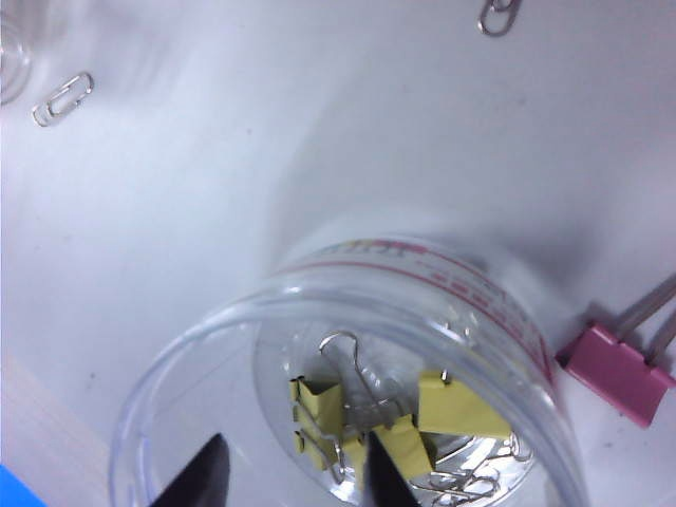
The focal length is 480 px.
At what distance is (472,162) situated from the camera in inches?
5.34

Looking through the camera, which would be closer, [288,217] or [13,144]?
[288,217]

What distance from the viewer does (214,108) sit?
0.506 ft

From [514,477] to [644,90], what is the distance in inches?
4.65

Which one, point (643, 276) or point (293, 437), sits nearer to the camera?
point (643, 276)

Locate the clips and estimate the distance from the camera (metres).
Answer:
(406, 448), 0.150 metres

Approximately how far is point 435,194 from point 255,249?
63 mm

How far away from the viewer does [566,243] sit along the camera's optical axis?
0.435ft

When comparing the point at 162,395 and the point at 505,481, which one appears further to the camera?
the point at 162,395

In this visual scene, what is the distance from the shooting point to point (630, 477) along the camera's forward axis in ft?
0.465

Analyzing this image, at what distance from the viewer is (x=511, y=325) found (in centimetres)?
13.9

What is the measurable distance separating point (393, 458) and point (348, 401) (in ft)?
0.074

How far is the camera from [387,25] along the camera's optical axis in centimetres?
13.4

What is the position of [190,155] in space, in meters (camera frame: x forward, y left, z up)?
(0.161, 0.051, 0.032)

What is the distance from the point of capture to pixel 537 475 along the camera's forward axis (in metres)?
0.150

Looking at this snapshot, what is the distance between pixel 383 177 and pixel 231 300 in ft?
0.227

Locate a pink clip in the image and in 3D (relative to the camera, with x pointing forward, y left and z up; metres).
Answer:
(622, 370), at (0.129, -0.074, -0.032)

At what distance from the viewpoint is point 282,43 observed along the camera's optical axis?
0.144 m

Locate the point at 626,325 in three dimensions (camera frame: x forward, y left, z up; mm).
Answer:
(132, -77, -20)
